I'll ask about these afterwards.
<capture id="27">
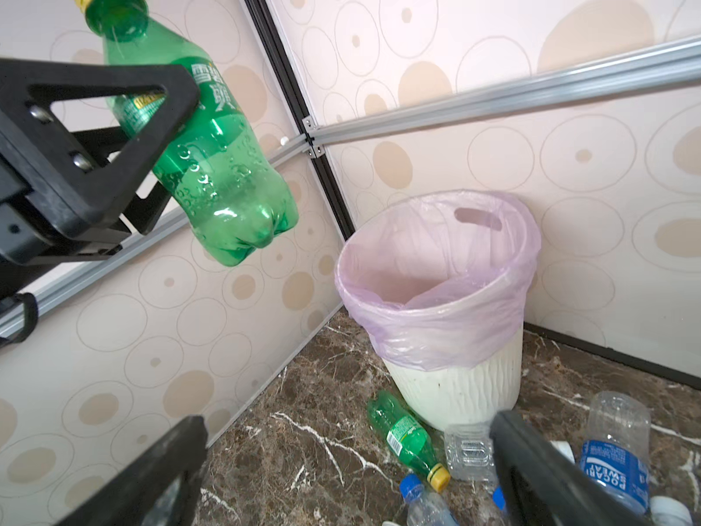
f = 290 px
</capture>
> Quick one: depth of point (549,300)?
Along the camera's viewing axis, point (549,300) is 0.565 m out.
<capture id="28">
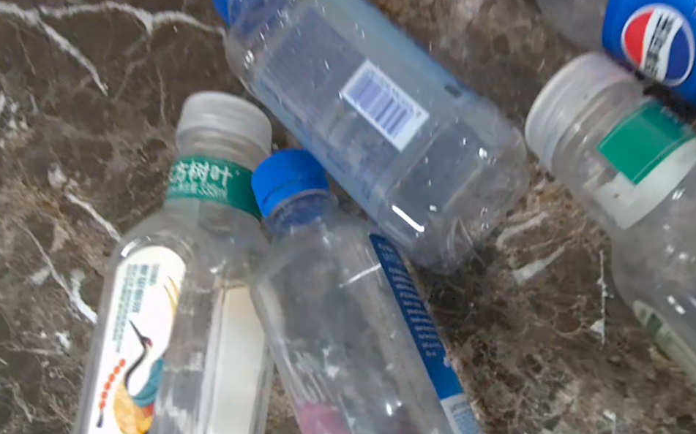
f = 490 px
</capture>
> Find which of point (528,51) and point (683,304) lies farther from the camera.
Given point (528,51) and point (683,304), the farther one from the lens is point (528,51).
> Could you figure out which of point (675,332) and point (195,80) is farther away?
For point (675,332) versus point (195,80), the deeper object is point (195,80).
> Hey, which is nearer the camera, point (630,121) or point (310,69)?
Comparing how far point (630,121) and point (310,69) are from the camera, the nearer is point (630,121).
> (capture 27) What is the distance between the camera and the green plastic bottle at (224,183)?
The picture puts the green plastic bottle at (224,183) at a depth of 0.162 m.
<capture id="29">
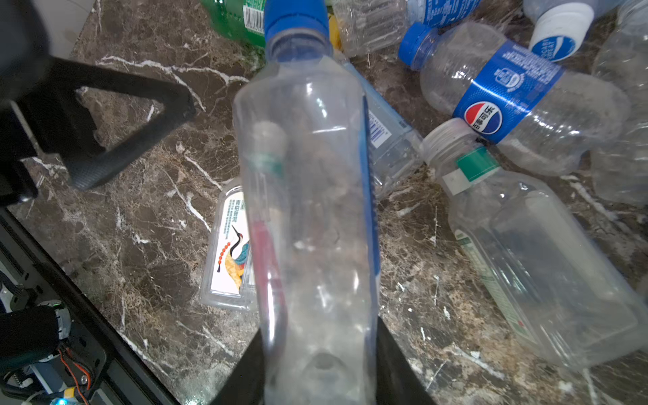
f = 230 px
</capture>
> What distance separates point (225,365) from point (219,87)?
The estimated distance from point (219,87) to point (225,365) is 0.307 m.
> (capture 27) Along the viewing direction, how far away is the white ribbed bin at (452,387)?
The z-distance from the camera to the white ribbed bin at (452,387) is 0.406 m.
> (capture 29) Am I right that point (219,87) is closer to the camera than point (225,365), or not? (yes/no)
no
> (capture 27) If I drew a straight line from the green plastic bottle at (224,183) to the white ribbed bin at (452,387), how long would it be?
Between the green plastic bottle at (224,183) and the white ribbed bin at (452,387), the distance is 0.379 m.
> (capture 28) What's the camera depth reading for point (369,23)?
The picture puts point (369,23) at a depth of 0.187 m.
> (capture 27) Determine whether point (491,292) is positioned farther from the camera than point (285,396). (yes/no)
no
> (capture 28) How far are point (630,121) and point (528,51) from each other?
From point (630,121) to point (528,51) it is 0.076 m.
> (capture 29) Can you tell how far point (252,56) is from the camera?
The camera sees point (252,56) at a depth of 0.280 m.
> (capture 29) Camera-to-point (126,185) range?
In camera coordinates, point (126,185) has a depth of 0.311 m.
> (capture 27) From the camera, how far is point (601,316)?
The estimated depth of point (601,316) from the camera is 0.513 m.
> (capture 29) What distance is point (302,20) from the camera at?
The camera sees point (302,20) at a depth of 0.091 m.
